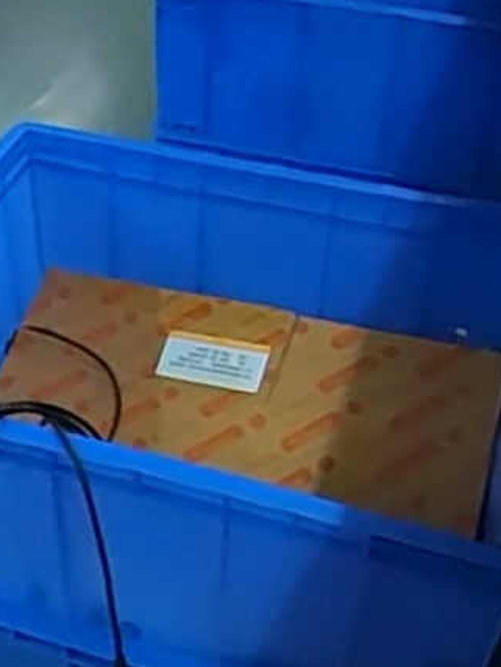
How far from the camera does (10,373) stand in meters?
1.012

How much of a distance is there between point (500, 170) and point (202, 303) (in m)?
0.505

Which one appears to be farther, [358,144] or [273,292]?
[358,144]

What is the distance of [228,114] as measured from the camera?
1435mm

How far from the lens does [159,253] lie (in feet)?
3.438

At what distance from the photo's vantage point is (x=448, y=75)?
1286mm

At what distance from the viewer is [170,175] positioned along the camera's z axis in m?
1.009

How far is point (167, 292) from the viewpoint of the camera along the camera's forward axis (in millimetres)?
1024

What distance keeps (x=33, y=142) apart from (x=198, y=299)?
0.737ft

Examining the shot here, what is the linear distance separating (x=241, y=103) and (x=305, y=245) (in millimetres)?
475

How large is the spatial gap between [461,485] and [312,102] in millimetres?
666

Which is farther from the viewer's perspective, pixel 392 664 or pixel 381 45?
pixel 381 45

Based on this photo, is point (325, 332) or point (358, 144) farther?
point (358, 144)

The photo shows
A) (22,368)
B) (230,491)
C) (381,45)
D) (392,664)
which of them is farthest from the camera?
(381,45)

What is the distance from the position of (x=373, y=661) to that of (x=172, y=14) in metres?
0.877

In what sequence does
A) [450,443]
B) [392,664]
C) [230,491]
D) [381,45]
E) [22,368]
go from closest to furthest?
[230,491] < [392,664] < [450,443] < [22,368] < [381,45]

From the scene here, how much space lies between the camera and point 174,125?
1.462 m

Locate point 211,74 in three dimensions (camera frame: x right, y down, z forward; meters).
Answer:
(-0.052, -0.350, 1.405)

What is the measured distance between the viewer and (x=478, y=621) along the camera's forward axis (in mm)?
719

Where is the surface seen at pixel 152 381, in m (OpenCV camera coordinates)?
(-0.091, 0.044, 0.972)

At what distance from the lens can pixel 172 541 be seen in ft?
2.471

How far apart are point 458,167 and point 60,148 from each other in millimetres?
558

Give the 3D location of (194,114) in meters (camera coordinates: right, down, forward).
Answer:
(-0.078, -0.304, 1.446)
